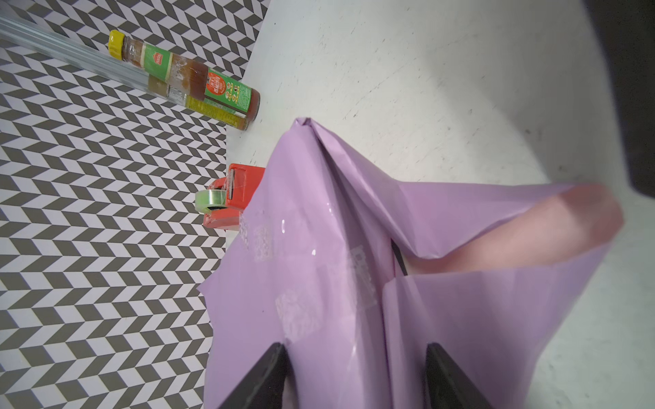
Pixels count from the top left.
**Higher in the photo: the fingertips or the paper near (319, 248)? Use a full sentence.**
The paper near (319, 248) is higher in the photo.

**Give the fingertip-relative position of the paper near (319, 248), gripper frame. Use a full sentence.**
Measured from the fingertips in the gripper frame, the paper near (319, 248) lies 1.0 centimeters to the left, 4.1 centimeters up and 0.9 centimeters forward.

